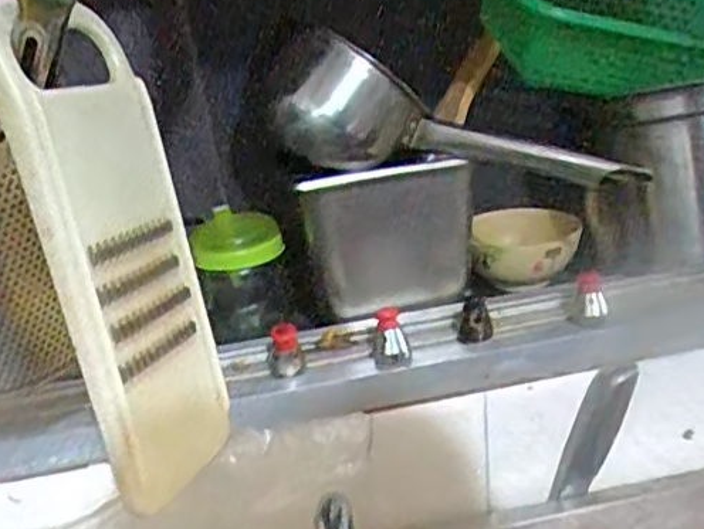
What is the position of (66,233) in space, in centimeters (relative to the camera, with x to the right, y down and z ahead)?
(-13.1, -1.4, 36.3)

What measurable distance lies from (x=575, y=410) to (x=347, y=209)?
0.773ft

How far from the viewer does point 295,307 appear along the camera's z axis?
0.674 m

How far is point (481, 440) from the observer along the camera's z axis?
2.030 feet

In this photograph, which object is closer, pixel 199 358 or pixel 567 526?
pixel 199 358

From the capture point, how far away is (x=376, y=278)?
65.9 cm

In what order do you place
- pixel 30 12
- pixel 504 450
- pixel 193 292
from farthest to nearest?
1. pixel 504 450
2. pixel 193 292
3. pixel 30 12

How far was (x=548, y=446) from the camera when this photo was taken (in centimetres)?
62.7

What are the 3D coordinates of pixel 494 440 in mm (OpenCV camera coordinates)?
(111, 137, 621)

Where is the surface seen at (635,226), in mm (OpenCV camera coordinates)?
(235, -32, 663)

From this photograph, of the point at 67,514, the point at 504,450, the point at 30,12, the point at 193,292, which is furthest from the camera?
the point at 504,450

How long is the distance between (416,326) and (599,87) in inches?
9.23

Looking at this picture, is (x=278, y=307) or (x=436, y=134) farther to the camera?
(x=278, y=307)

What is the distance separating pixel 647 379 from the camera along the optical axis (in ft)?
1.983

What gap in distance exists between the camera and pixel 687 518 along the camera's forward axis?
0.635 meters

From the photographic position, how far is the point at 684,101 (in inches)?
23.23

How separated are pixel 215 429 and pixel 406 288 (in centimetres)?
25.5

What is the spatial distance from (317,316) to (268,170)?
0.426ft

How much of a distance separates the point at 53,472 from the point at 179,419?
0.163 m

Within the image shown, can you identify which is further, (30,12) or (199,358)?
(199,358)

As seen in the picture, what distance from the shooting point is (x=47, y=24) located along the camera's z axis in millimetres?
349

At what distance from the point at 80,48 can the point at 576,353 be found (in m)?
0.409

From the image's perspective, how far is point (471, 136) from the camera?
0.597 metres
